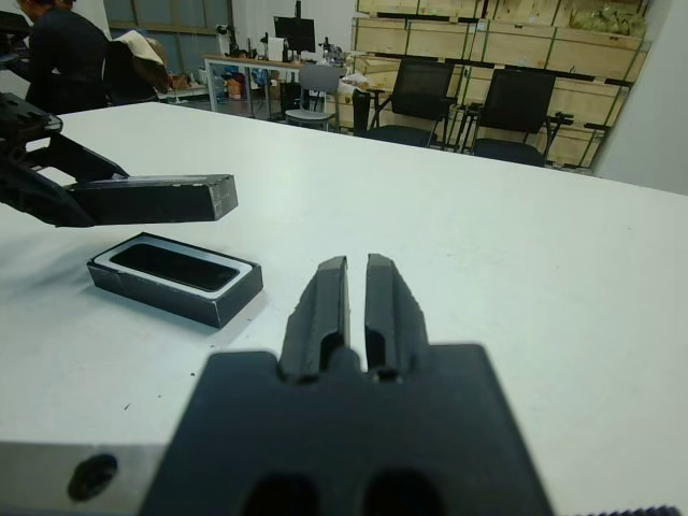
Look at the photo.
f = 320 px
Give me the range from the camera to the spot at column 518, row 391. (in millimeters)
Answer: 188 mm
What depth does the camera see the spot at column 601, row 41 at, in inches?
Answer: 86.3 in
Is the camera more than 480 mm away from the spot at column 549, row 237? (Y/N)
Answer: N
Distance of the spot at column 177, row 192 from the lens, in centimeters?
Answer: 23.1 cm
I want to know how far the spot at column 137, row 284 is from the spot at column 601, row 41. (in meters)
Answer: 3.207 m
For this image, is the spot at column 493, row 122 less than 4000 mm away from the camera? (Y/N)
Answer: Y
